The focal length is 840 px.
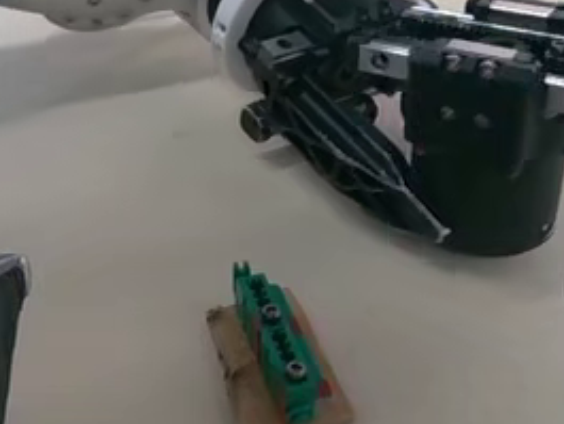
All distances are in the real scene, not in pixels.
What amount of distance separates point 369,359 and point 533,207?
7.3cm

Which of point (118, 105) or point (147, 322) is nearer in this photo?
point (147, 322)

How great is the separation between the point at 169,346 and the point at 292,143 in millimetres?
97

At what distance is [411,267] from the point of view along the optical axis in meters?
0.266

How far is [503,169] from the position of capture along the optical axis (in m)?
0.249

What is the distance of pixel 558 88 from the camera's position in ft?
0.761

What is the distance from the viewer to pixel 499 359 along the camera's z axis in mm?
235

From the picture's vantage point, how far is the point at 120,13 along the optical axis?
334 mm

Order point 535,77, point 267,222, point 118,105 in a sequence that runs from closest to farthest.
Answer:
point 535,77
point 267,222
point 118,105

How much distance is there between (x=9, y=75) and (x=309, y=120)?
0.150 m

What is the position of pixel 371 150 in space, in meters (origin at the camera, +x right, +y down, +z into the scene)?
(0.030, -0.020, 0.275)

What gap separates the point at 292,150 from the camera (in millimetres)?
319

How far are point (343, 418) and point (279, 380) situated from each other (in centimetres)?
2.0

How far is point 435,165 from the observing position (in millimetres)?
260

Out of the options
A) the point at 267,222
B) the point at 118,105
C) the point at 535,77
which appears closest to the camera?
the point at 535,77

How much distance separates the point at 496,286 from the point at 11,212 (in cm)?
16.1

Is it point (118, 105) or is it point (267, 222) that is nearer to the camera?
point (267, 222)

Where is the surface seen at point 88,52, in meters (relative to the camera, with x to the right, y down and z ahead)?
(-0.089, -0.073, 0.380)

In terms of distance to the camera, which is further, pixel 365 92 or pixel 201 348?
pixel 365 92

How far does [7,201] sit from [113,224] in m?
0.041

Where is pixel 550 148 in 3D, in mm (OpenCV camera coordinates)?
(79, -19, 248)

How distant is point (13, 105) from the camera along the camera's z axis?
34.0cm

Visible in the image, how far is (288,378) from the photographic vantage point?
20.8cm
